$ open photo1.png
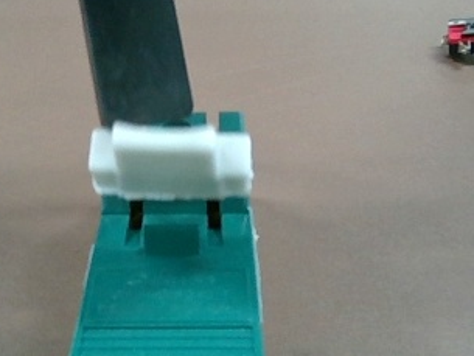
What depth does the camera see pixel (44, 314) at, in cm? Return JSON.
{"result_cm": 18.0}
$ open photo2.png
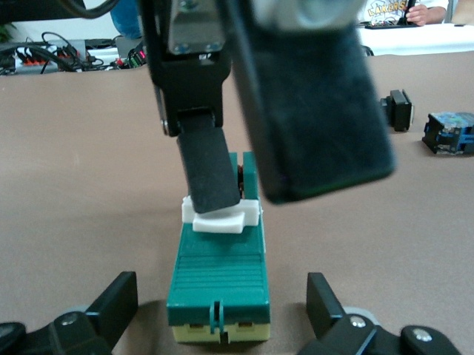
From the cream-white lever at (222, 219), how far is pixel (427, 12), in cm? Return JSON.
{"result_cm": 162.2}
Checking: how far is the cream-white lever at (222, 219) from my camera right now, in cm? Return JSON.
{"result_cm": 14.0}
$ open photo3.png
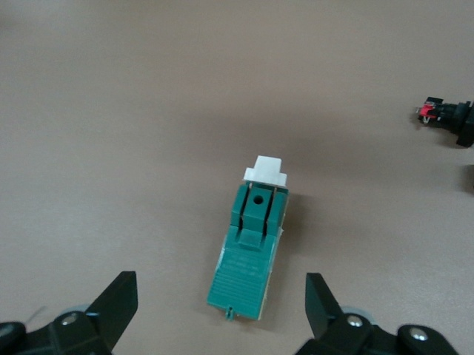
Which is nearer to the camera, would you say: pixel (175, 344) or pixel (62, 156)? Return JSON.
{"result": "pixel (175, 344)"}
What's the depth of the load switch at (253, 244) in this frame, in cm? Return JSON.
{"result_cm": 24.2}
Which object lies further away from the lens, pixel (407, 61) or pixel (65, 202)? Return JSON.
{"result": "pixel (407, 61)"}
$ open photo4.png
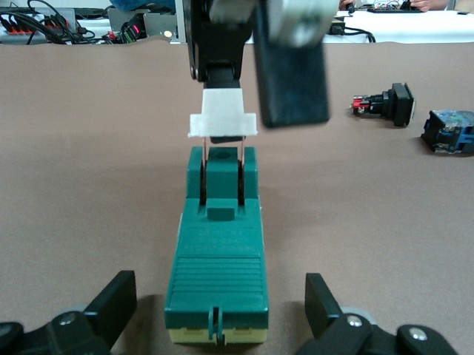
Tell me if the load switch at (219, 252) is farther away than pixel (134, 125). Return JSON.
{"result": false}
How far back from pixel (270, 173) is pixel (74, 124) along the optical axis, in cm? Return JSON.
{"result_cm": 7.0}
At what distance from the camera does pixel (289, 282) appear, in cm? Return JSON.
{"result_cm": 15.9}
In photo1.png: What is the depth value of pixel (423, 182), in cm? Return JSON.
{"result_cm": 24.5}
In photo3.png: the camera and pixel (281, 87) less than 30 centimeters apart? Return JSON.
{"result": false}
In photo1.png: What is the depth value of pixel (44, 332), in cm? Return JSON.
{"result_cm": 17.4}
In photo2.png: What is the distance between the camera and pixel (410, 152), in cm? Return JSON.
{"result_cm": 28.1}
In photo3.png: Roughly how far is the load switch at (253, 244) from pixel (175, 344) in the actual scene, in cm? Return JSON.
{"result_cm": 10.8}
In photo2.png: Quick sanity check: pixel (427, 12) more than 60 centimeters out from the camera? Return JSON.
{"result": true}
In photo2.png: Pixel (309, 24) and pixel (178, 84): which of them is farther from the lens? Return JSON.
{"result": "pixel (178, 84)"}
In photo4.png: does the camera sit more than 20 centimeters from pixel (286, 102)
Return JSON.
{"result": false}
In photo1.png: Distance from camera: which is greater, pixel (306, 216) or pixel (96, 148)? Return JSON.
{"result": "pixel (306, 216)"}
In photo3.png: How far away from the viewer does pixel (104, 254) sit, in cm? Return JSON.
{"result_cm": 28.9}
